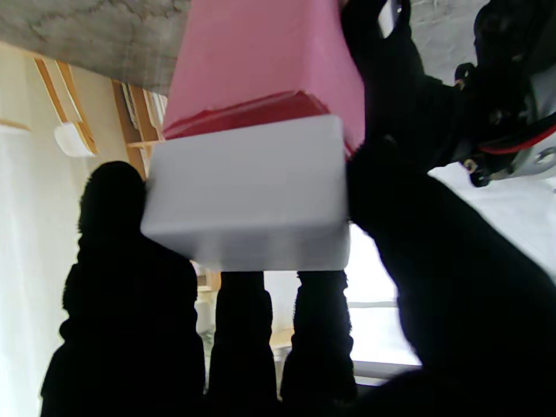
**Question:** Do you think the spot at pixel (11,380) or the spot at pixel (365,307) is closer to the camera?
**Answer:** The spot at pixel (11,380) is nearer the lens.

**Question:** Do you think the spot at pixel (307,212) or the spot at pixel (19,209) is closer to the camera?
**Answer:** The spot at pixel (307,212) is nearer the lens.

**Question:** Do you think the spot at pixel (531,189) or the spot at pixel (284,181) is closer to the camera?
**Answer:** The spot at pixel (284,181) is nearer the lens.

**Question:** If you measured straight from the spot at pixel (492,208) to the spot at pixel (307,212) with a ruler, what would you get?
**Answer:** Approximately 1737mm.

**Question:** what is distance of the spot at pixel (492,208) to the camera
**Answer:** About 1532mm from the camera.

